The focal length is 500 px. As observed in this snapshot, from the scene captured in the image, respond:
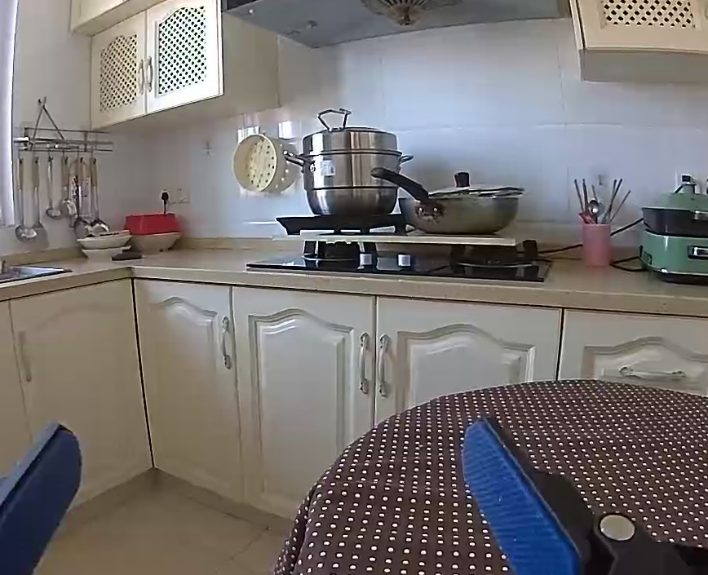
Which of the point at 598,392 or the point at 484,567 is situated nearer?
the point at 484,567

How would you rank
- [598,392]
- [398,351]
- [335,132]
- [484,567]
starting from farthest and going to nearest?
[335,132] → [398,351] → [598,392] → [484,567]

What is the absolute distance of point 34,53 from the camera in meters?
1.56

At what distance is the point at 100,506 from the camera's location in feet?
4.47

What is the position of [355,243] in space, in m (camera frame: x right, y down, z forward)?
(0.004, -0.118, 1.348)

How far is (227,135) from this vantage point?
1.93 metres

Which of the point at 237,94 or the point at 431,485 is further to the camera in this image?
the point at 237,94

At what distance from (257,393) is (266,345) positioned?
144 millimetres

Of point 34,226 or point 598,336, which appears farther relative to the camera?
point 34,226

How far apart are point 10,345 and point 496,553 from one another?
4.103 ft

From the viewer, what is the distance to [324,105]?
1.71m

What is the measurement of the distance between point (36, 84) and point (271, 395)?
5.052ft

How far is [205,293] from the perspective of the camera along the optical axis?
4.344 ft

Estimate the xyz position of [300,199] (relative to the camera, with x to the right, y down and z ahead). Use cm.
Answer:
(-19.1, -32.2, 181.7)

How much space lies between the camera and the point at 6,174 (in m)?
1.55

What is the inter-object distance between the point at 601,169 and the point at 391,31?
0.80 metres

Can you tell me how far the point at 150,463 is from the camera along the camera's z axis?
155.5cm

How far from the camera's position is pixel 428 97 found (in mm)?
1528

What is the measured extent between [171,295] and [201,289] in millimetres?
130

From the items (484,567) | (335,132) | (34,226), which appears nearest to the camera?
(484,567)

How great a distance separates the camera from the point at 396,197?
1412 millimetres

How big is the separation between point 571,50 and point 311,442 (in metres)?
1.34

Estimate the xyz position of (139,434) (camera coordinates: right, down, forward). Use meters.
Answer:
(-0.698, 0.492, 1.508)
